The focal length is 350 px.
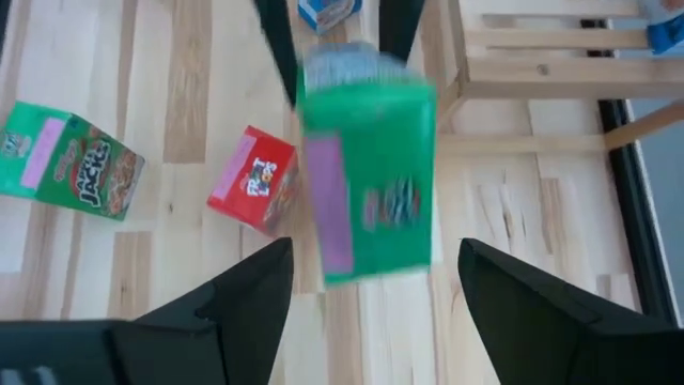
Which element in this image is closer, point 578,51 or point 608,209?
point 578,51

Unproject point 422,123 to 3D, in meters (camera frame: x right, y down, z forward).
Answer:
(0.022, -0.021, 0.099)

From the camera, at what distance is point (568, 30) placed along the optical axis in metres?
0.26

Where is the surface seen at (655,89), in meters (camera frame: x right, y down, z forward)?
(0.246, -0.084, 0.269)

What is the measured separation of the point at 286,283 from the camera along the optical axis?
0.10 meters

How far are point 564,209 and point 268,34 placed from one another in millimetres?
411

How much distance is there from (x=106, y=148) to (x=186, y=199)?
0.299 ft

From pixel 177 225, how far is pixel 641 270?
0.53 meters

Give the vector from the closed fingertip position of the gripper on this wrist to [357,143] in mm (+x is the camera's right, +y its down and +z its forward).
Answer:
(-7, -33, -9)

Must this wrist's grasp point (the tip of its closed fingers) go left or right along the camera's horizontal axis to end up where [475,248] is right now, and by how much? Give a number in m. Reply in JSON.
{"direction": "right", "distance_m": 0.025}

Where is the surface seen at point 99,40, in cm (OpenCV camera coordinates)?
(-29.7, -18.8, 41.1)

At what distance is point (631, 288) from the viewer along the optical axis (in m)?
0.40

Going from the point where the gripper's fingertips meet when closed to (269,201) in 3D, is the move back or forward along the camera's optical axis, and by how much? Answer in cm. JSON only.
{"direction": "forward", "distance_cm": 15.5}

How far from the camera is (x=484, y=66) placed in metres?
0.25

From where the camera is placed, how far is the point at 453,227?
1.303ft

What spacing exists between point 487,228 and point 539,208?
72mm

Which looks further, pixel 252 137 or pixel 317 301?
pixel 317 301

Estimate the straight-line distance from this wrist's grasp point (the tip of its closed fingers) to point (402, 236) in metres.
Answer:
0.01

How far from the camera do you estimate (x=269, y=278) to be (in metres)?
0.08

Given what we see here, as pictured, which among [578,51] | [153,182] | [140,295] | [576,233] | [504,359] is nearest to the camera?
[504,359]

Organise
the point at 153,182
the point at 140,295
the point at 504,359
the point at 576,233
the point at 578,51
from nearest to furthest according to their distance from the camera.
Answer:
the point at 504,359 → the point at 578,51 → the point at 140,295 → the point at 153,182 → the point at 576,233

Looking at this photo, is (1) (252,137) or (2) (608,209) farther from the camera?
(2) (608,209)

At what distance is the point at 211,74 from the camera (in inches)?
16.29

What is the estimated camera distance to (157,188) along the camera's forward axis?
377 millimetres

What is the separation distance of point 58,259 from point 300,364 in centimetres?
27.4

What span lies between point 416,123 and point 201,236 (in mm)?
329

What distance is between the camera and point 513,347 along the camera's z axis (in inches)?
3.01
